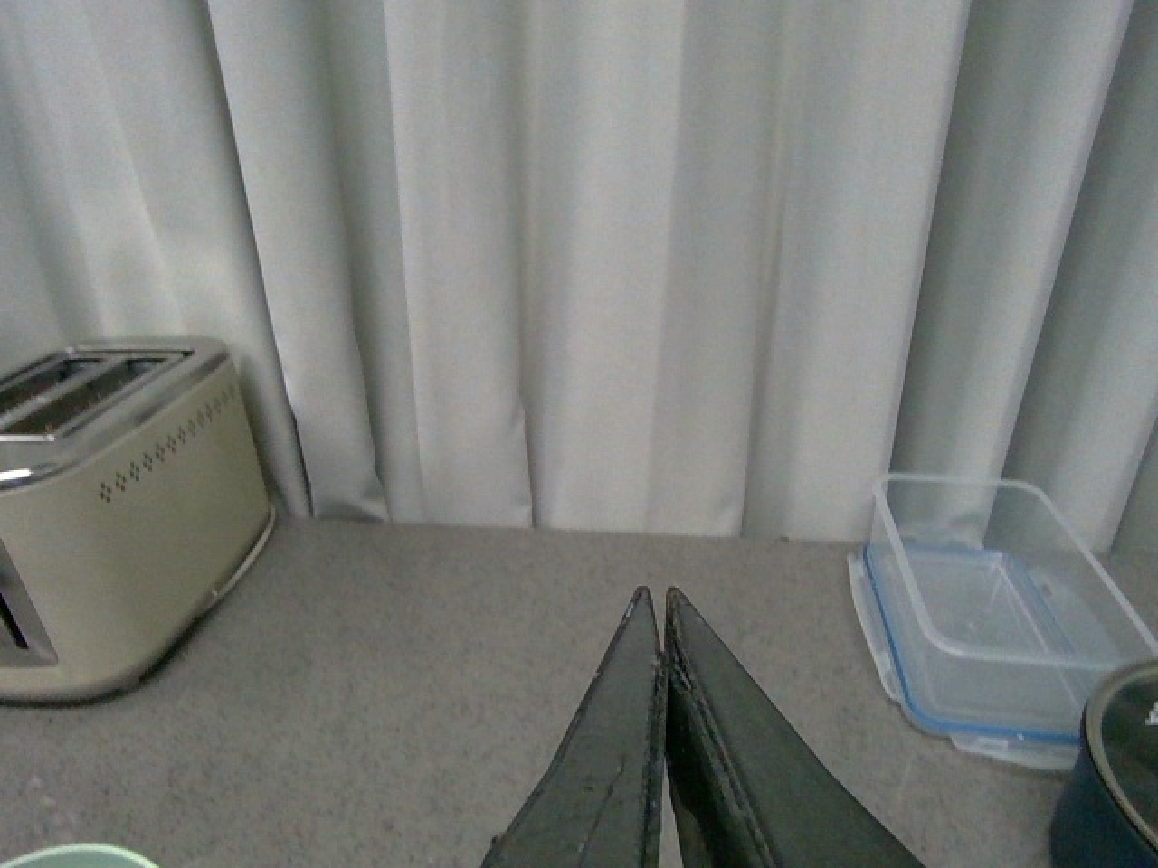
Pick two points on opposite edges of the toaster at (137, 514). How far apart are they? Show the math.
Physical size ≈ 26.2 cm
Opposite edges: (137, 342), (137, 679)
Apparent size = 679 - 342 = 337 px
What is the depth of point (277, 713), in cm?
47.5
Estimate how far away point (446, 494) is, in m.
0.661
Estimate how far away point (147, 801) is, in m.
0.417
